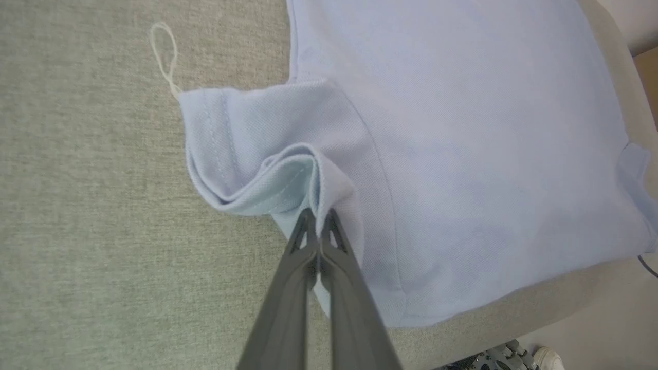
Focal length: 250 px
Question: Which of the spot at pixel (561, 93) or the spot at pixel (47, 73) is the shorter distance from the camera?
Answer: the spot at pixel (47, 73)

Question: What's the range from the camera to the spot at pixel (175, 347)? Measure in inches.
Answer: 4.6in

Question: does the spot at pixel (550, 90) sit closer to the lens than the spot at pixel (139, 337) does
Yes or no?
Answer: no

Question: How far into the scene is the sleeve @ (247, 138), counting from the camera? Measure in inches.
Answer: 4.6in

Question: Length of the straight line joining the sleeve @ (247, 138) and the spot at pixel (108, 95)? Measure in inches.
Answer: 2.6in

Question: I want to know how far the spot at pixel (263, 110) is from the camera. Measure in inches.
Answer: 4.6in

Question: What depth does the camera see the spot at pixel (108, 95) at? Measure in inches.
Answer: 4.4in

Question: Calculate the distance from the spot at pixel (139, 337) to the spot at pixel (550, 90). Measure in inches.
Answer: 13.3in

